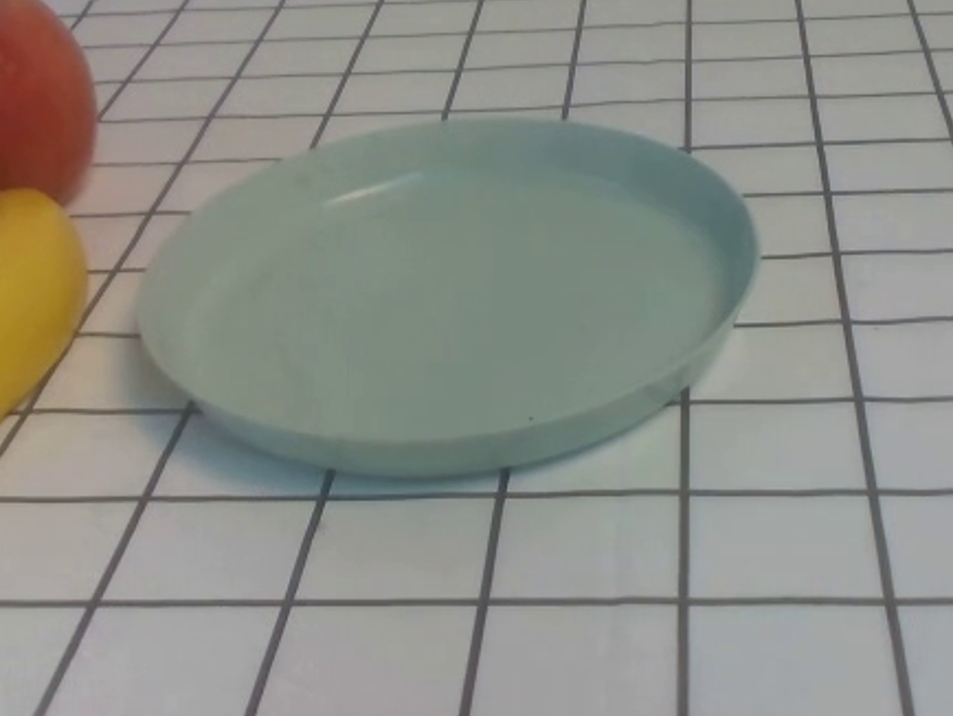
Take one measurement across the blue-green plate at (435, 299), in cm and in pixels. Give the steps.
True size: about 18.2 cm
Edges: (146, 341), (757, 254)
Size in pixels = sqrt((757 - 146)^2 + (341 - 254)^2) = 617 px
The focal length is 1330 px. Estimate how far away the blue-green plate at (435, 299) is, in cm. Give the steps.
Depth = focal length * true size / size in pixels = 1330 * 18.2 / 617 = 39.2 cm
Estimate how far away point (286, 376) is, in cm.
39.0
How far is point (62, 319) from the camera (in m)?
0.40
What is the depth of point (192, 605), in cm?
32.3
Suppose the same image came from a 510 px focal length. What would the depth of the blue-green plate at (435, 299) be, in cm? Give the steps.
Depth = focal length * true size / size in pixels = 510 * 18.2 / 617 = 15.0 cm
